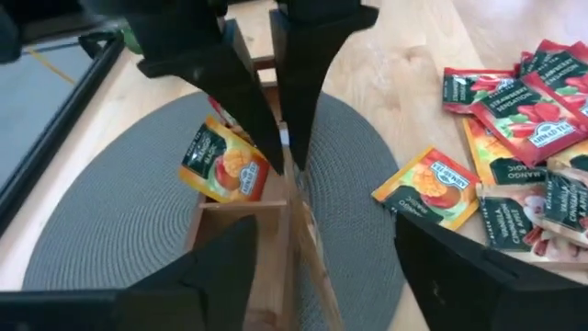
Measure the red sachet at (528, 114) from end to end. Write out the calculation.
Actual size ≈ 7.2 cm
Edges: (502, 88), (562, 149)
Size in pixels = sqrt((562 - 502)^2 + (149 - 88)^2) = 86 px
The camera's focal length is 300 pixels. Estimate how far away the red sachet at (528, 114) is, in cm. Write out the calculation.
Distance = focal length * actual size / size in pixels = 300 * 7.2 / 86 = 25.1 cm
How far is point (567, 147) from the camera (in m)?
0.239
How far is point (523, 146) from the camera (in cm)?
24.4
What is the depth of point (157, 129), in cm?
37.0
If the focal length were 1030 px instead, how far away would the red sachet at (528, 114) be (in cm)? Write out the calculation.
Distance = focal length * actual size / size in pixels = 1030 * 7.2 / 86 = 86.2 cm
